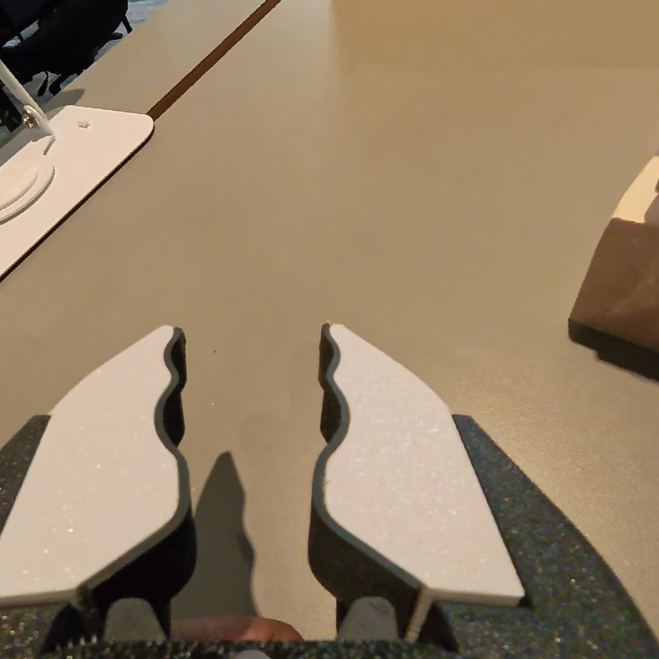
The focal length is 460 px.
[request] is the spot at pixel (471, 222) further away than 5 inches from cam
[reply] yes
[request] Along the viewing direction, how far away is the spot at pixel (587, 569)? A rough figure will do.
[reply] About 3 inches.
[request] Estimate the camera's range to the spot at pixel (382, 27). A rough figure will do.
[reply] About 15 inches.
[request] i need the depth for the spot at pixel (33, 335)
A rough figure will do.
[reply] Estimated at 10 inches.
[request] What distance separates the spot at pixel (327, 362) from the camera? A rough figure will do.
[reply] Estimated at 5 inches.
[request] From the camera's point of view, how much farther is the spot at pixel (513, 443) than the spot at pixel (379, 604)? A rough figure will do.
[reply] Depth difference is 4 inches.
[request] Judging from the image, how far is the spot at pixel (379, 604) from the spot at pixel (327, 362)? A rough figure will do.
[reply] Best guess: 3 inches.
